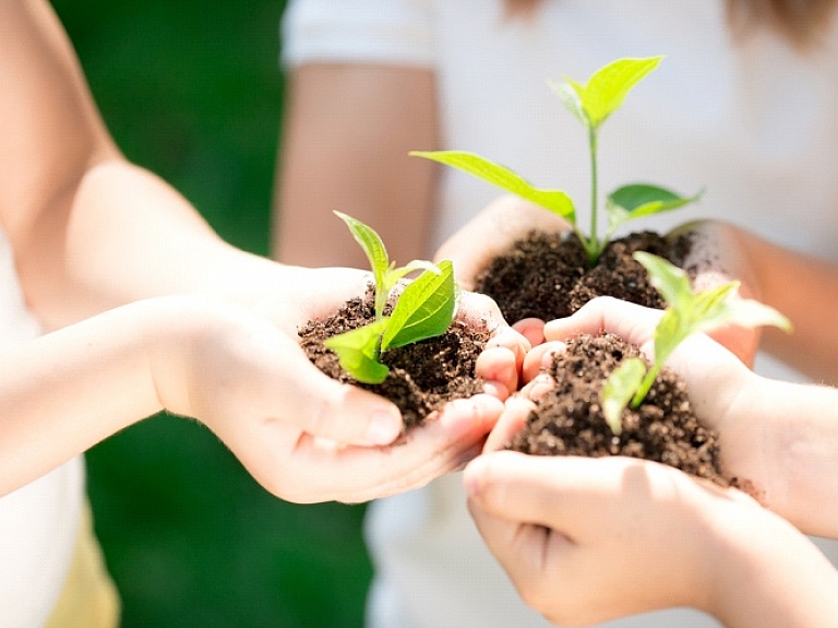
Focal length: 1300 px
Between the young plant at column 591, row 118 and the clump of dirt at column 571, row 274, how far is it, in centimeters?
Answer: approximately 7.6 centimeters
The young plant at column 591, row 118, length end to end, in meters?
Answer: approximately 0.123 meters
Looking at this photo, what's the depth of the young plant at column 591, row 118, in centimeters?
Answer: approximately 61.0 centimeters
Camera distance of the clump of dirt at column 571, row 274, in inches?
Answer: approximately 24.8 inches
